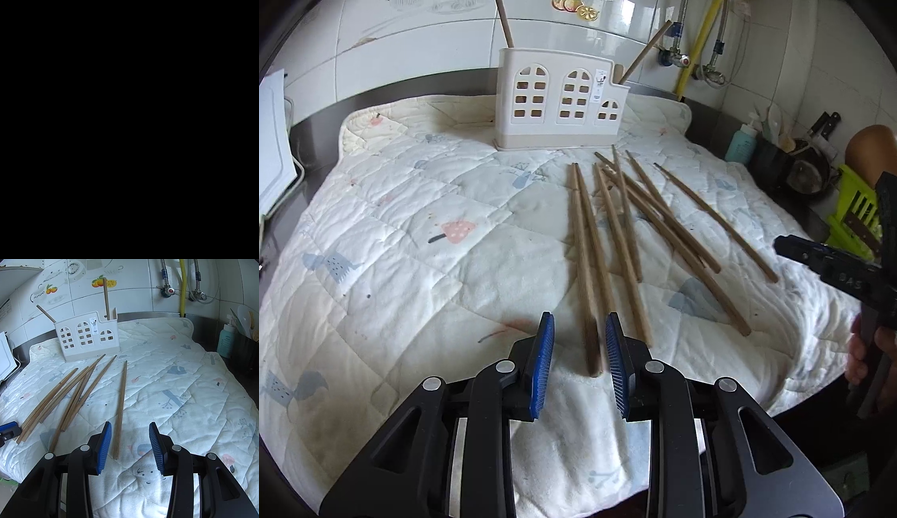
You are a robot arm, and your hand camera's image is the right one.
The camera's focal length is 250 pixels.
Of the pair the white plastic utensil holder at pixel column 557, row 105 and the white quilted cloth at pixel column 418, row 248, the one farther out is the white plastic utensil holder.
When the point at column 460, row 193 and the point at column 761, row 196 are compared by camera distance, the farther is the point at column 761, row 196.
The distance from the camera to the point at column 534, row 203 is 0.213 m.
